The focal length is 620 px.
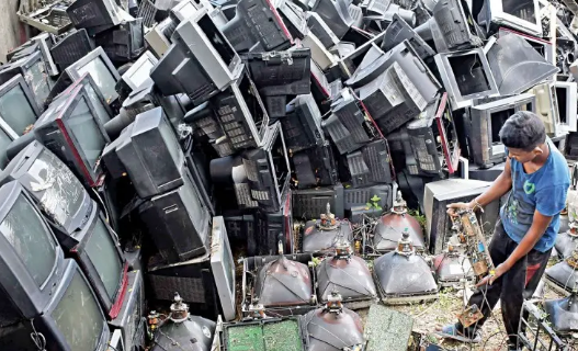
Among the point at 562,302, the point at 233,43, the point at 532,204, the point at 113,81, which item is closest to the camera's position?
the point at 532,204

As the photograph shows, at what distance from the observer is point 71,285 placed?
3184mm

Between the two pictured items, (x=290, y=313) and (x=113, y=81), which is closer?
(x=290, y=313)

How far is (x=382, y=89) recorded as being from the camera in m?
5.12

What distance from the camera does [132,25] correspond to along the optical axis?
7251mm

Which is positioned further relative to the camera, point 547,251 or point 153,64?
point 153,64

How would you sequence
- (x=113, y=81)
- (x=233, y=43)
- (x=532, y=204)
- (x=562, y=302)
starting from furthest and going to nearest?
(x=113, y=81)
(x=233, y=43)
(x=562, y=302)
(x=532, y=204)

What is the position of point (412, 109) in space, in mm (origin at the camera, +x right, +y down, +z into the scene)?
(1036, -554, 5122)

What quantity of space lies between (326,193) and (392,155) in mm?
706

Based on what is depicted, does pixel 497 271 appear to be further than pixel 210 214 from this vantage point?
No

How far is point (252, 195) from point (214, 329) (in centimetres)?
120

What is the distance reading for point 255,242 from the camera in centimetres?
521

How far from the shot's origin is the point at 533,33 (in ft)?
21.9

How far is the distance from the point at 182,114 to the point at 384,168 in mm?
1751

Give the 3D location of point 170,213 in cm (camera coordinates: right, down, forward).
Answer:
(-77, 25, 412)

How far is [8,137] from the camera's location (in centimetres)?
464

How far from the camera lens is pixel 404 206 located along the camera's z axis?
16.7ft

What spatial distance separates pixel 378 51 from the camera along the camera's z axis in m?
6.19

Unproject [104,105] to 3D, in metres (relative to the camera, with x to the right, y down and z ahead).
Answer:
(-1.48, -0.56, 5.19)

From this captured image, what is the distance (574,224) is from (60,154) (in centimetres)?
384

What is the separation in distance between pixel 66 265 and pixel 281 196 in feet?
7.02

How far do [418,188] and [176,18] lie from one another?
2718 millimetres

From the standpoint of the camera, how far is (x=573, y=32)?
27.0ft
